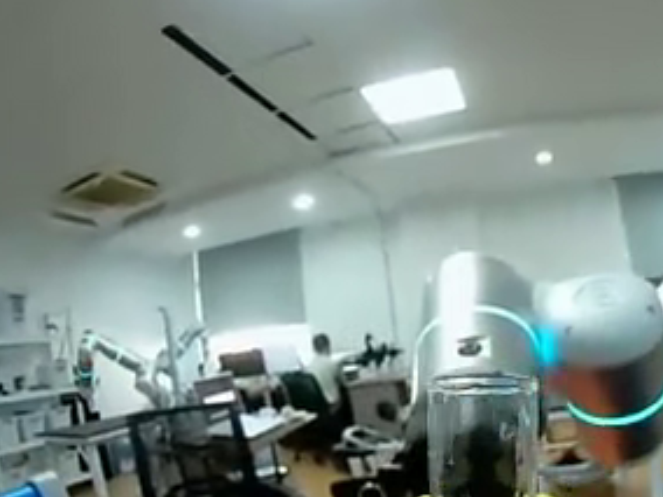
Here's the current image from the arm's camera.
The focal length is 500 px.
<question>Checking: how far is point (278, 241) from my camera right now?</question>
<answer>5.737 metres.</answer>
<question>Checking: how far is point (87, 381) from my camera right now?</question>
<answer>2.600 metres.</answer>
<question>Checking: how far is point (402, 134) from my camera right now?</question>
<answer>3.881 metres.</answer>
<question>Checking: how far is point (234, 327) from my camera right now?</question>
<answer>5.726 metres.</answer>
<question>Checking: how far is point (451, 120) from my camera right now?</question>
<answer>3.658 metres.</answer>
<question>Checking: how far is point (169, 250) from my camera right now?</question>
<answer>5.841 metres.</answer>
